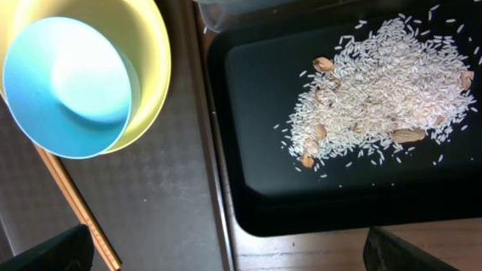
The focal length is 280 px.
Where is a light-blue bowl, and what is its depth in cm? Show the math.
Location: (66, 79)
Endpoints: (23, 131), (110, 44)
Size in the image = sqrt((110 - 23)**2 + (131 - 44)**2) = 123 px
True size ~ 11.4 cm
Depth = focal length * true size / size in the image = 280 * 11.4 / 123 = 26.0 cm
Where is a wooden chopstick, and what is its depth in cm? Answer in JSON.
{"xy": [56, 170], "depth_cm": 31.0}
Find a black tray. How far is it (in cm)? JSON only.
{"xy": [288, 201], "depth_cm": 29.0}
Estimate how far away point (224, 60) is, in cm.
26.0
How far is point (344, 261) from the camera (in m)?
0.303
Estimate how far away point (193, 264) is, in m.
0.324
